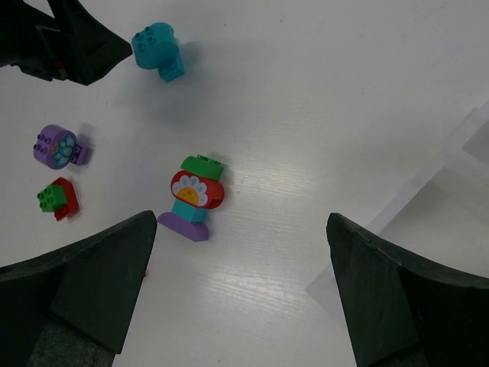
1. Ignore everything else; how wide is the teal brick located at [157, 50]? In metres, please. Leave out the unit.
0.060
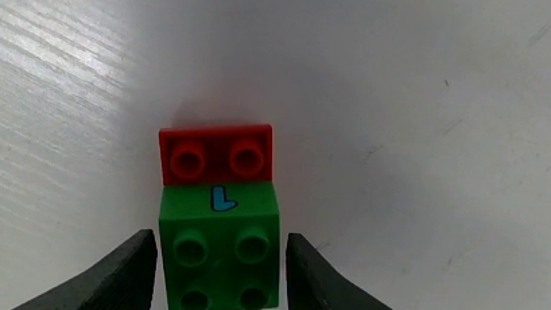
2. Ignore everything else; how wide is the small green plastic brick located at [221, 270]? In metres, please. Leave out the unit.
0.031
